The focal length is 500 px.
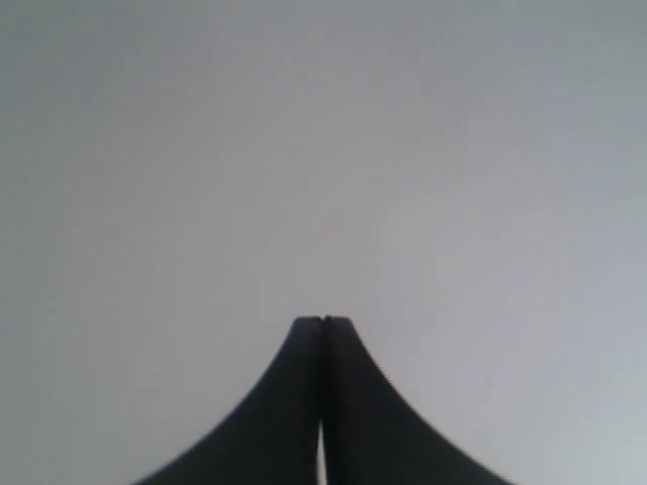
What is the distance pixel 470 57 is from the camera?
16.03 inches

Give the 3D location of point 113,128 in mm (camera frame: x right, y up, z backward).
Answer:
(-178, 78, -430)

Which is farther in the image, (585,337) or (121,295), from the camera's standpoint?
(121,295)

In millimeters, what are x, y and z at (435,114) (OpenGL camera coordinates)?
(92, 86, -405)

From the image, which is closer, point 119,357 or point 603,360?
point 603,360

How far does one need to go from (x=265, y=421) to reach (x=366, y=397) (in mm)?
17

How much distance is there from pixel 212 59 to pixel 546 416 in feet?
1.280

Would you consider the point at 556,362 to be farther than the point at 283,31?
No

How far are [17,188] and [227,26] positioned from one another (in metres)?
0.229

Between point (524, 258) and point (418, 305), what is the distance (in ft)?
0.296

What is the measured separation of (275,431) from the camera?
71mm

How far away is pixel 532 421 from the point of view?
0.381 m

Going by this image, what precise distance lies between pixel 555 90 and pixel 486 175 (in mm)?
87

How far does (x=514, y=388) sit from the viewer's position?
38.4 cm

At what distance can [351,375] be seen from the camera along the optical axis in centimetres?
8.8

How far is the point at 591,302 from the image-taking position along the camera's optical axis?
384mm

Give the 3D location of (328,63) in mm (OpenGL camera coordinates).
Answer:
(5, 131, -416)

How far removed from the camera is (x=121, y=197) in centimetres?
42.6

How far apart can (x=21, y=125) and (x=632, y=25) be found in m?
0.515

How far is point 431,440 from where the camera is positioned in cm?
7.1

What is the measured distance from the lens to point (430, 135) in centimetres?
40.4
